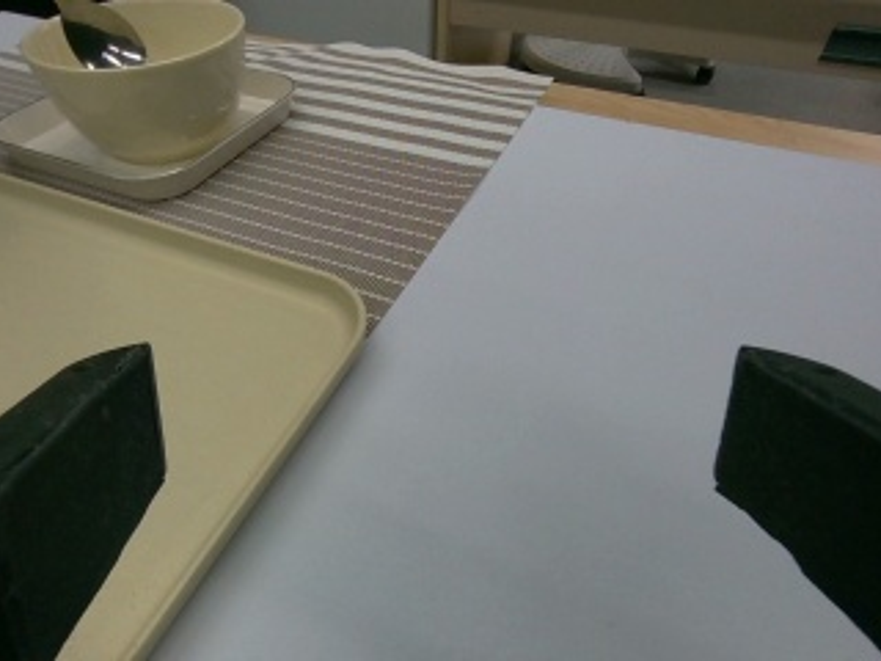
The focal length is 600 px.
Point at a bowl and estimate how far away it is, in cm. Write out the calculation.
Position in the image: (152, 108)
Opposite edges: (42, 82), (240, 82)
Span in the image = 240 − 42 = 198 px
True span ≈ 10.0 cm
Distance = focal length × true span / span in the image = 600 × 10.0 / 198 = 30.3 cm
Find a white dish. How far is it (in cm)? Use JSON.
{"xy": [163, 180], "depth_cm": 31.8}
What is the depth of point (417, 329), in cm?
25.1
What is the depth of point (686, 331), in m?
0.246
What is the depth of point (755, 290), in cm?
26.4
